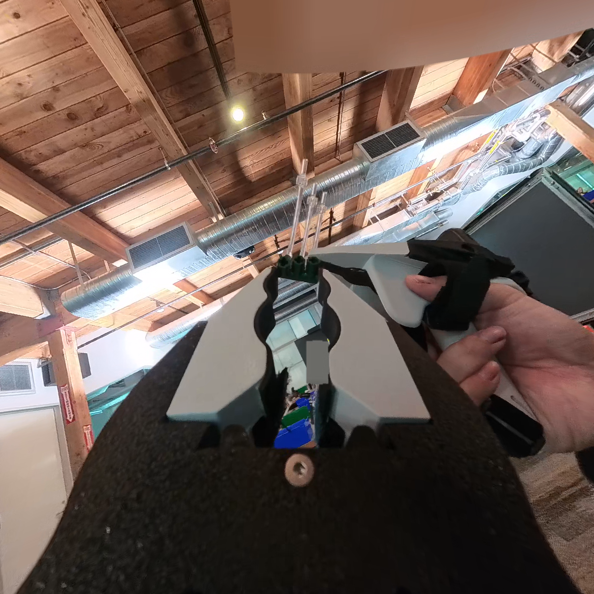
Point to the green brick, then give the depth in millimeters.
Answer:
[297, 269], 142 millimeters

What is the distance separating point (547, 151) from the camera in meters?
4.11

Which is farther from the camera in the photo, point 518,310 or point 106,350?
point 106,350

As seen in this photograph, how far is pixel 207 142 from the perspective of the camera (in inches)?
100.19

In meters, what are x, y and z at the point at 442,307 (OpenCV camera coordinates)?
(0.086, 0.006, 0.148)

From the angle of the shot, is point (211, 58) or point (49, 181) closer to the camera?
point (211, 58)

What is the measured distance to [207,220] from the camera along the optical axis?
11.488 ft

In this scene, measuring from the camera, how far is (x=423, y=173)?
4.68 meters

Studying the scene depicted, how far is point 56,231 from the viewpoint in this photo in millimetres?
2246

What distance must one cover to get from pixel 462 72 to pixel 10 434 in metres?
7.64

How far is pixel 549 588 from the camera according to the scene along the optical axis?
0.04 metres

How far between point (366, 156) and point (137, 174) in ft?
7.72

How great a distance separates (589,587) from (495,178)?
570.1cm

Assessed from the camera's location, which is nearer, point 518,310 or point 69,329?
point 518,310

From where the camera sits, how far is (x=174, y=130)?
7.528ft

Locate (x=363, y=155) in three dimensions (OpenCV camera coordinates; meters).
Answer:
(0.717, -1.512, 2.668)

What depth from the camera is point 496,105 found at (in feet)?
9.68
